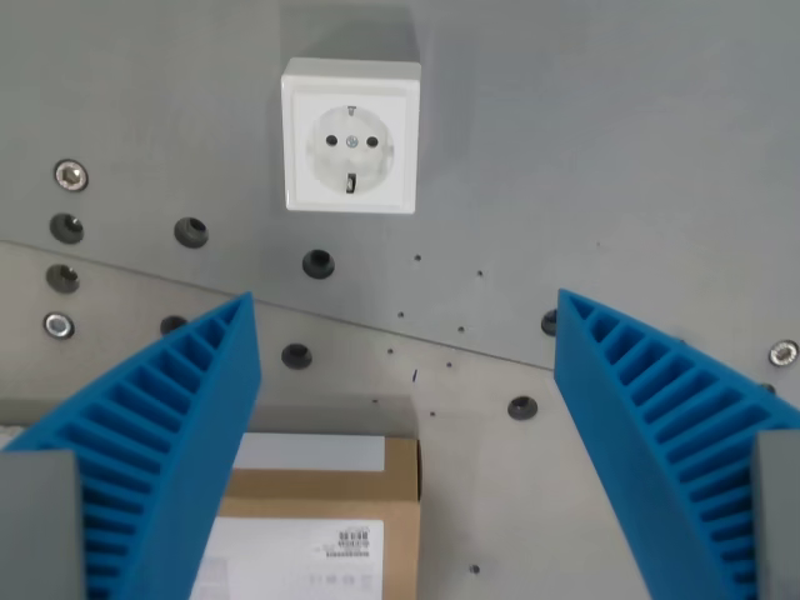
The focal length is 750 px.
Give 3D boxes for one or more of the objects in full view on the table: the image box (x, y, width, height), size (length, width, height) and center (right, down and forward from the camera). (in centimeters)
white power socket: [281, 58, 140, 156], [6.3, 6.0, 5.0], [-2.2, -8.1, 36.2] cm

